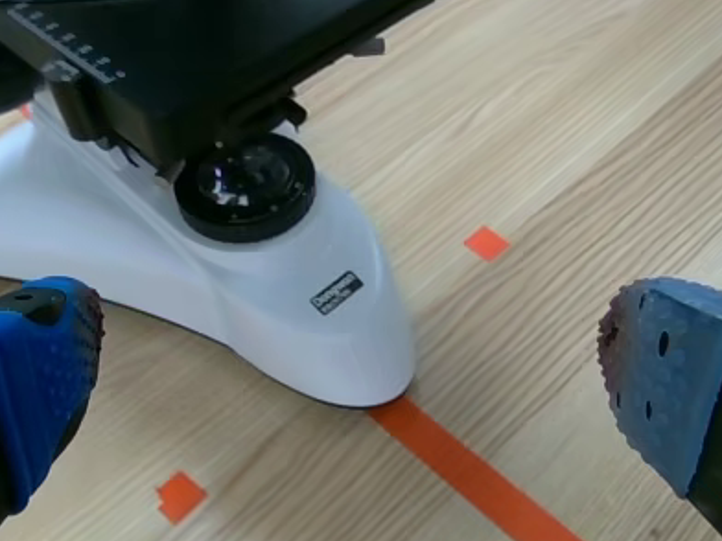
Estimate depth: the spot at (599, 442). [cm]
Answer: 33.5
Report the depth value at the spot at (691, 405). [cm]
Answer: 10.0
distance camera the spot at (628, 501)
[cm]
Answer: 31.6
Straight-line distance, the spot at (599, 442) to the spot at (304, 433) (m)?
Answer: 0.134
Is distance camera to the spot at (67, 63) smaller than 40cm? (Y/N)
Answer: Y
